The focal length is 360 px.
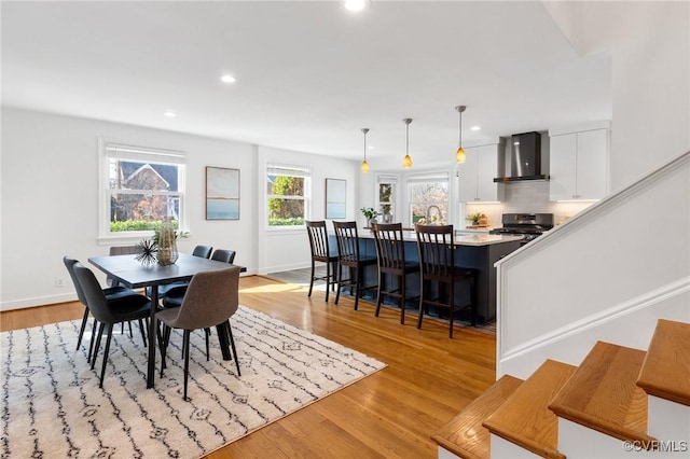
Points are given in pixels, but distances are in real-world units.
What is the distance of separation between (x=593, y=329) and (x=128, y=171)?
5.67 m

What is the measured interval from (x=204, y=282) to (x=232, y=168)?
4.32 metres

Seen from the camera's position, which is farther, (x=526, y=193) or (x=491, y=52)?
(x=526, y=193)

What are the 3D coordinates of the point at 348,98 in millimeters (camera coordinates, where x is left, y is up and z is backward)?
(-41, 1414, -3881)

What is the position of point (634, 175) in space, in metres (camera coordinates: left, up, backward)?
(-2.14, 0.40, -2.66)

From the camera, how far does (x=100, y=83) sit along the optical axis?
3395 millimetres

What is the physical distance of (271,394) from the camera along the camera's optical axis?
2.35 meters

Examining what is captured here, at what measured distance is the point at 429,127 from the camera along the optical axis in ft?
17.1

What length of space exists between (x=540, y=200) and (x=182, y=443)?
589cm

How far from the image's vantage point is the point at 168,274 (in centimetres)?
263

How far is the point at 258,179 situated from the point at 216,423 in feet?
16.5

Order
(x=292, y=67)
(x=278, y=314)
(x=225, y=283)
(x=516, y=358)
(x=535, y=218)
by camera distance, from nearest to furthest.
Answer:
(x=516, y=358) → (x=225, y=283) → (x=292, y=67) → (x=278, y=314) → (x=535, y=218)

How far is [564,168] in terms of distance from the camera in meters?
5.30

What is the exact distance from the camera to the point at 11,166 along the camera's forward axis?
4.20 m

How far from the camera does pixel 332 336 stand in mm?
3443

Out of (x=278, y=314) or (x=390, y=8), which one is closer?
(x=390, y=8)

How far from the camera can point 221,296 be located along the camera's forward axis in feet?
8.09

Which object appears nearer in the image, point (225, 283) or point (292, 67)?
point (225, 283)

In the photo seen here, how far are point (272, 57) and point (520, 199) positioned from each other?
4904mm

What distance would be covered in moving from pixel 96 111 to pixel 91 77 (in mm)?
1330

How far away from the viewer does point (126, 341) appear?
10.8 ft

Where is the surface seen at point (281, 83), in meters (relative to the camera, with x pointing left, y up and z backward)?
(0.60, 1.39, -3.41)

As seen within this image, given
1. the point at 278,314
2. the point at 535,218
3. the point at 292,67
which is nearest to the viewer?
the point at 292,67
